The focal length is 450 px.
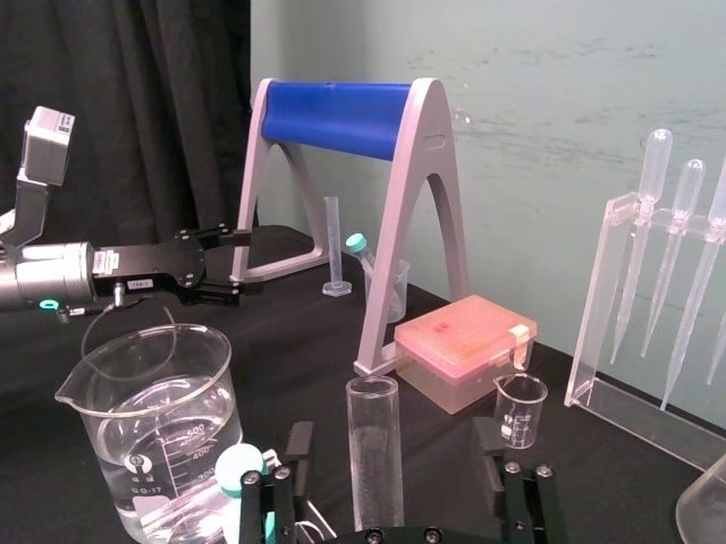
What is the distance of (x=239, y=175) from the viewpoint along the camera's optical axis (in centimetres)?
97.6

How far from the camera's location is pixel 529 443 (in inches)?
14.20

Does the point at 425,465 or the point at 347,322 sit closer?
the point at 425,465

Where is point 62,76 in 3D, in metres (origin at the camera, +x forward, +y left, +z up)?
(0.999, 0.687, 0.459)

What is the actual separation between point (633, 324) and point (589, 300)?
365 mm

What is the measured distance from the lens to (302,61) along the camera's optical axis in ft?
3.79

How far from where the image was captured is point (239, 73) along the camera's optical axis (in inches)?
43.50

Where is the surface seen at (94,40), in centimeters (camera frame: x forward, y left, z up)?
(96.0, 59.2, 52.0)

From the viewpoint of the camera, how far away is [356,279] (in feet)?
2.15

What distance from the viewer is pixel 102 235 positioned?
115.3 cm

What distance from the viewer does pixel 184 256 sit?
1.403 feet

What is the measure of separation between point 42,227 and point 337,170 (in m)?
0.86

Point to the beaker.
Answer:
(152, 419)

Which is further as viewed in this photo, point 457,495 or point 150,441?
point 457,495

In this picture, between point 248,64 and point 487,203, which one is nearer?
point 487,203

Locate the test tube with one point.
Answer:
(374,452)

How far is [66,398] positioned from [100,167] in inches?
40.10

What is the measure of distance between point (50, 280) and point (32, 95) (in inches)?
34.72

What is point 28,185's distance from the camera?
0.32 meters
